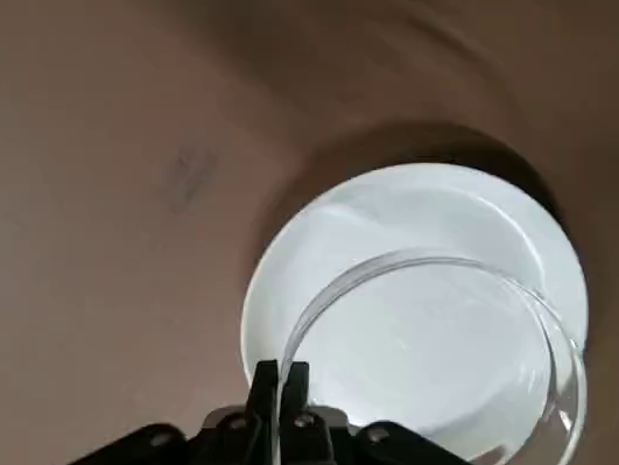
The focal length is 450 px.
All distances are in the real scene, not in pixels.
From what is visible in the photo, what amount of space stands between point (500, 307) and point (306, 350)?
0.11 meters

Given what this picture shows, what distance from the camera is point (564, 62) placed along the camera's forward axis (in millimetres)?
226

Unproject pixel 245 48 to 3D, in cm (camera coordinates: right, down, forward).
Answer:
(-3.1, -9.0, 21.8)

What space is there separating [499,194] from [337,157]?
84mm

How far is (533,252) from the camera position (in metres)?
0.24

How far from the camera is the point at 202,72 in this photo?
0.22 meters

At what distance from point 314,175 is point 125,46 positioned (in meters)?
0.11

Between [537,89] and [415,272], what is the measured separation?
0.374ft

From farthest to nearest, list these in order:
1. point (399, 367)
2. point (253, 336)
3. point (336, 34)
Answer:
point (399, 367)
point (253, 336)
point (336, 34)

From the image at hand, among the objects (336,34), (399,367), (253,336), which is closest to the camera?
(336,34)

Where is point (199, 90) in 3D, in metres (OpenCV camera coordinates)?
(-0.054, -0.071, 0.222)

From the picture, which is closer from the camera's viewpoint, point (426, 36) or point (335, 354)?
point (426, 36)

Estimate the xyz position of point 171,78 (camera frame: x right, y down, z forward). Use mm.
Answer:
(-68, -76, 220)

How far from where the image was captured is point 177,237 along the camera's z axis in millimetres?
241

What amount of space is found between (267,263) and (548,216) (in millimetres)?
144

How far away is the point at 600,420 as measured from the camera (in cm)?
28.1

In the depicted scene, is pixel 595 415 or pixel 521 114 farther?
pixel 595 415

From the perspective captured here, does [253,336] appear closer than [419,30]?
No

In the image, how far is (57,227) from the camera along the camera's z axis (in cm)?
23.7

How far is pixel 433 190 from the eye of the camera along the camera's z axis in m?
0.23

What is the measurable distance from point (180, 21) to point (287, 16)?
0.169ft

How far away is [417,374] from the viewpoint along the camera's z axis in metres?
0.26

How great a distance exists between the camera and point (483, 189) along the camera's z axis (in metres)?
0.23
